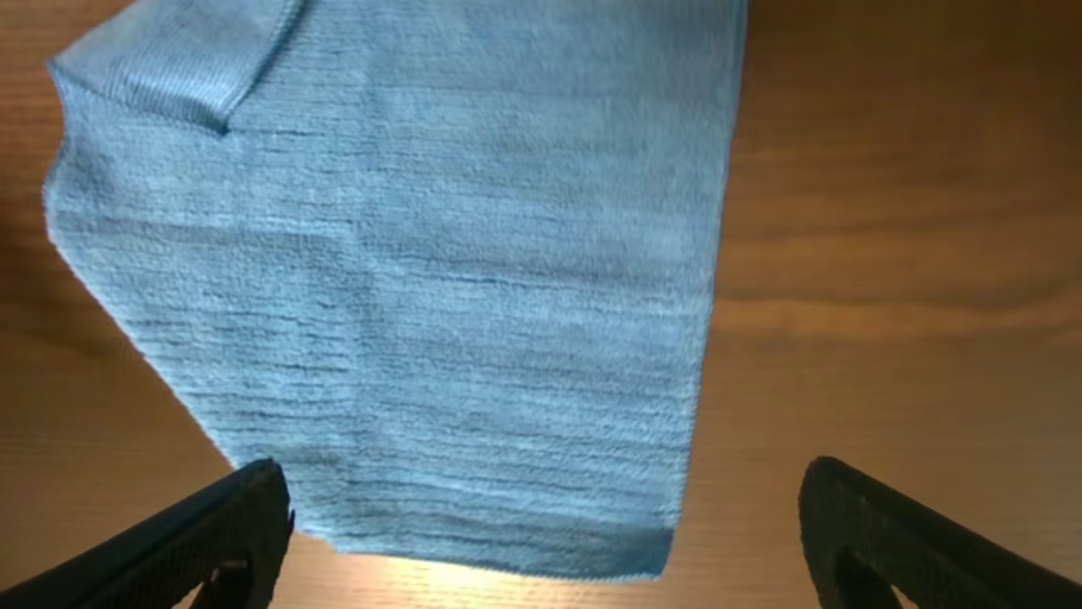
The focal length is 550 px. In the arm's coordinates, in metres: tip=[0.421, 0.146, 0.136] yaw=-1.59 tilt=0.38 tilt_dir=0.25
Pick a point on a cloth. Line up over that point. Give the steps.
Cloth: pixel (384, 192)
Where the gripper would land: (572, 360)
Offset right in the image ≈ -0.083 m
Offset up in the image ≈ 0.073 m
Image right, in the arm's axes = (cos(yaw), sin(yaw)) = (cos(-1.59), sin(-1.59)) = (-0.019, -1.000)
Image up, in the arm's axes = (-sin(yaw), cos(yaw)) = (1.000, -0.019)
Move = offset right * image right + offset up * image up = -0.083 * (-0.019, -1.000) + 0.073 * (1.000, -0.019) = (0.075, 0.082) m
Goal = tip + move = (0.421, 0.146) + (0.075, 0.082) = (0.496, 0.228) m
Distance to move = sqrt(0.075^2 + 0.082^2) = 0.111 m
Lined up before moving (within 0.02 m)? 0.111 >= 0.02, so no
